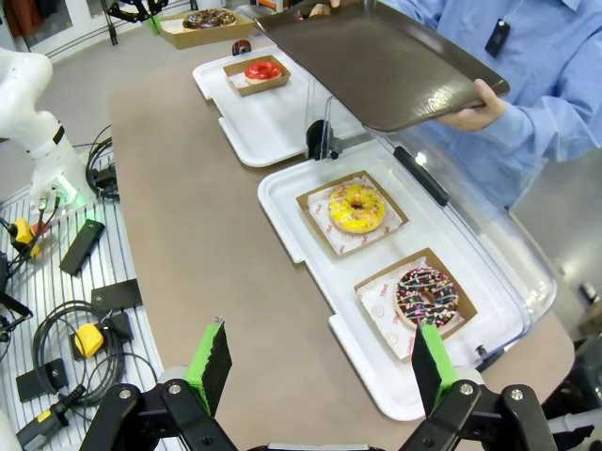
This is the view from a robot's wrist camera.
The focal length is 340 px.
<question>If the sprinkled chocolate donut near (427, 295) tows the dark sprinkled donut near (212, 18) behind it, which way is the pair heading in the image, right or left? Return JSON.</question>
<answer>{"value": "right"}</answer>
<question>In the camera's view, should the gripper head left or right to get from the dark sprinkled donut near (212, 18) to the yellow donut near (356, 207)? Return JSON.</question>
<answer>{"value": "right"}</answer>
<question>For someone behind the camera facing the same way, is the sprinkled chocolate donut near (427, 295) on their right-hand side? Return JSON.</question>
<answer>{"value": "yes"}</answer>
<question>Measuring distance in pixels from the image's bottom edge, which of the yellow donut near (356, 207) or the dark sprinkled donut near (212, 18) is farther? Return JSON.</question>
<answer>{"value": "the dark sprinkled donut"}</answer>
